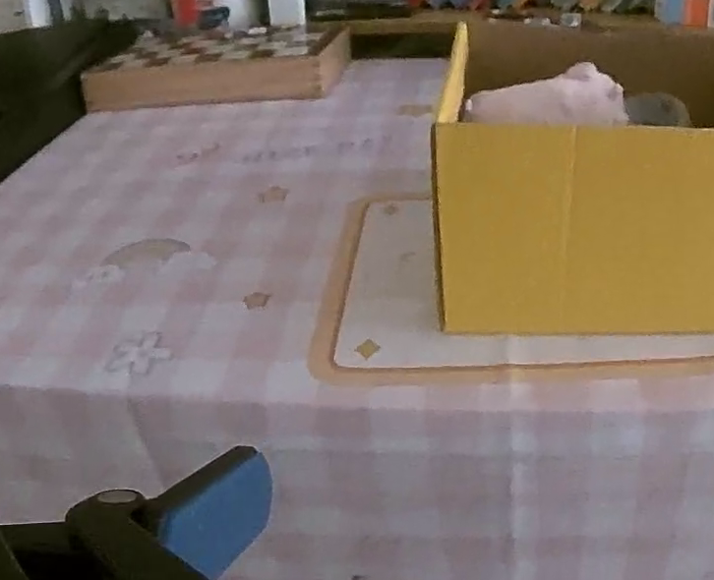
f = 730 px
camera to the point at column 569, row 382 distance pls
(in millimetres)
343 millimetres.

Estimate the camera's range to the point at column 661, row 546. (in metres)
0.367 metres.

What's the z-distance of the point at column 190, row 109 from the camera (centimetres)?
75.0 centimetres.

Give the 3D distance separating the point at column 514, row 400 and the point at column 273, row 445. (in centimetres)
12.3 centimetres.

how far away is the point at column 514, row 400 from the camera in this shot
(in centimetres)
33.7 centimetres.

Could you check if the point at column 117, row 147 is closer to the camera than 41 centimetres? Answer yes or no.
No.

